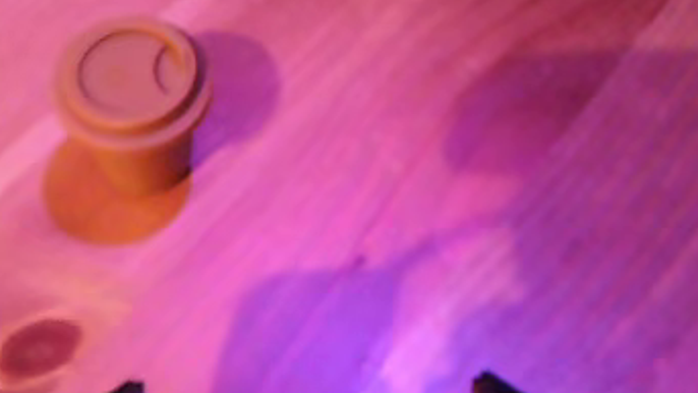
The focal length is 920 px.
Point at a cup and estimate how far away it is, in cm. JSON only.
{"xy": [133, 92], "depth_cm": 17.5}
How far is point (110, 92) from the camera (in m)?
0.175
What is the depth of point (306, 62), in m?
0.216
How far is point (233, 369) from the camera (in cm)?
18.1
